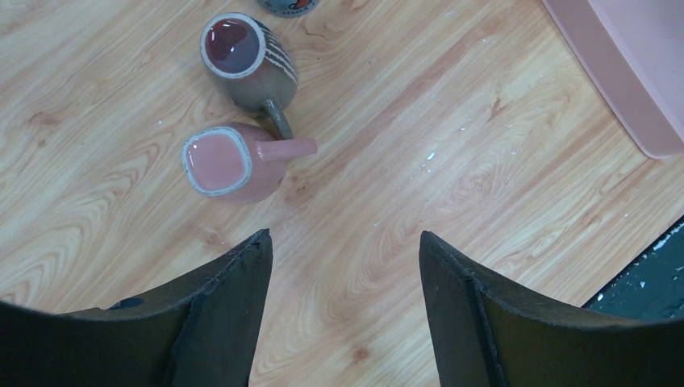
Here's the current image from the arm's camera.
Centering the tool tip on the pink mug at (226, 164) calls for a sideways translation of 3.0 in to the left.
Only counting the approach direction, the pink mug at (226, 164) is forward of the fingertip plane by 3.0 in.
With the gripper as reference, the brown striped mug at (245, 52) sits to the left.
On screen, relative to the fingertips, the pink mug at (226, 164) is higher.
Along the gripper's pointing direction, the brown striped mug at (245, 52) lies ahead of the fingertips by 5.1 in.
